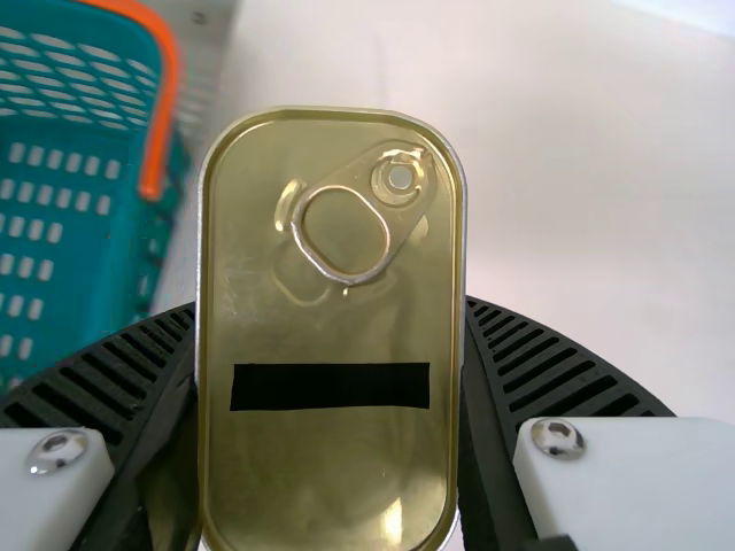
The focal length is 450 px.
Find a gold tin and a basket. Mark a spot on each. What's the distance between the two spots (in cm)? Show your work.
Gold tin: pixel (330, 289), depth ≈ 9.4 cm
Basket: pixel (95, 160), depth ≈ 41.6 cm
Difference in the image plane ≈ 26.8 cm
Depth difference = 41.6 − 9.4 = 32.2 cm
Straight-line distance = √(difference in the image plane² + depth difference²) = √(26.8² + 32.2²) = 41.9 cm
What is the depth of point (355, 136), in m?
0.095
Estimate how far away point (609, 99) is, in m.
0.366
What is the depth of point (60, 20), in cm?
27.4
